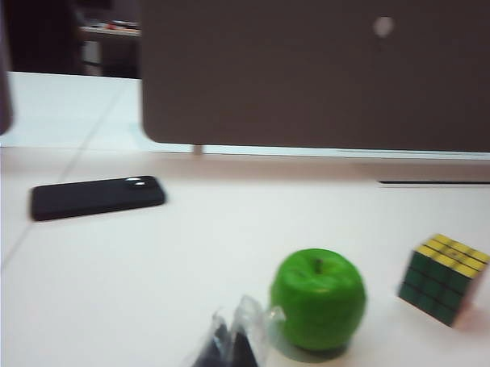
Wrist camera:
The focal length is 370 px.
- viewer distance to the black phone located at (83,198): 18.8in
- forward gap from the jaw tips along the tool axis to the apple located at (318,288): 5.5in
- lateral correction for the apple located at (318,288): 1.9in right
- lateral correction for the black phone located at (83,198): left
- end effector to the cube located at (446,269) axial: 7.8in
- lateral correction for the cube located at (446,269): 6.8in right
